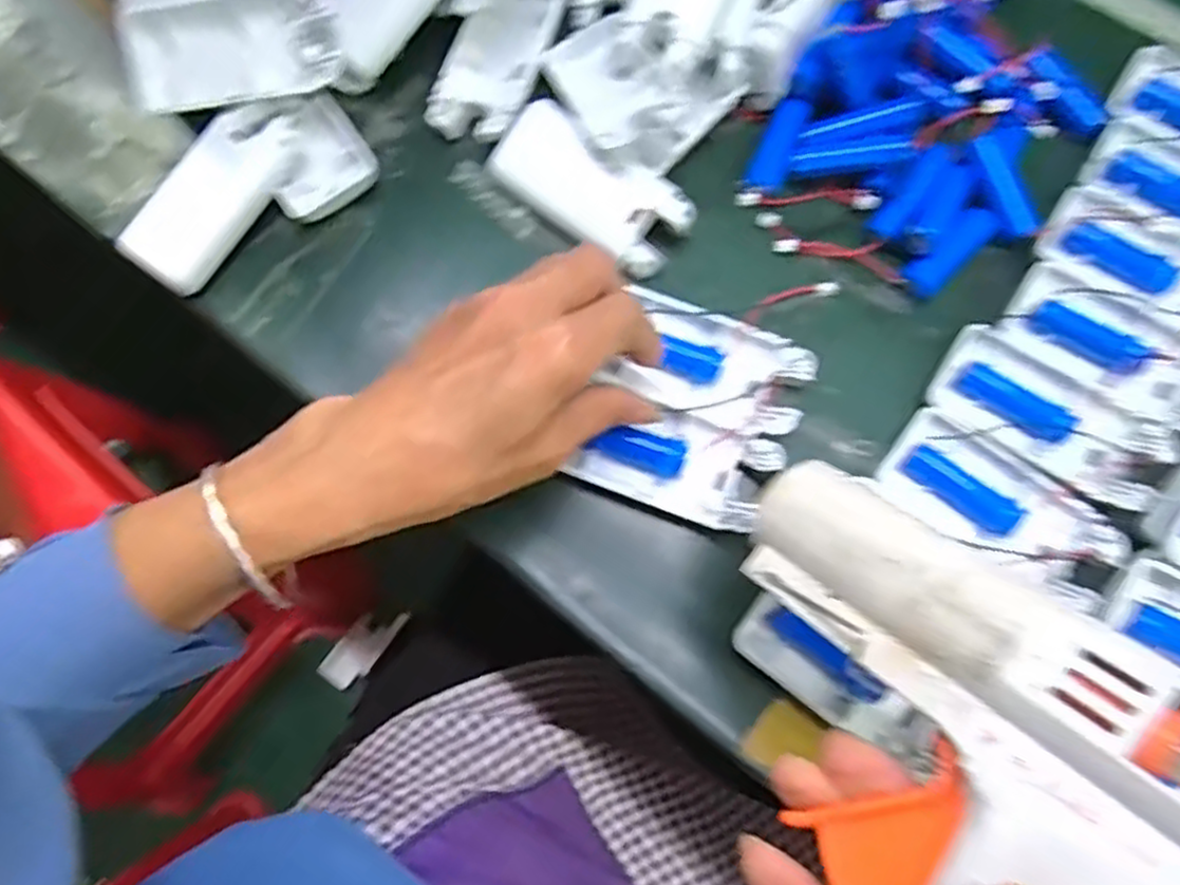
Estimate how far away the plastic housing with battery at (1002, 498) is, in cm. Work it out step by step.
Endpoints: (893, 442), (1114, 573)
Physical span: about 10.6 cm
Apparent span = sqrt((1114 - 893)^2 + (573 - 442)^2) = 257 px
Focal length: about 770 px
Depth = focal length * physical span / apparent span = 770 * 10.6 / 257 = 31.8 cm
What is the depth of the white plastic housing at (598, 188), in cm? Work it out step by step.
Endpoints: (497, 143), (665, 260)
Physical span: about 9.5 cm
Apparent span = sqrt((665 - 497)^2 + (260 - 143)^2) = 205 px
Depth = focal length * physical span / apparent span = 770 * 9.5 / 205 = 35.7 cm
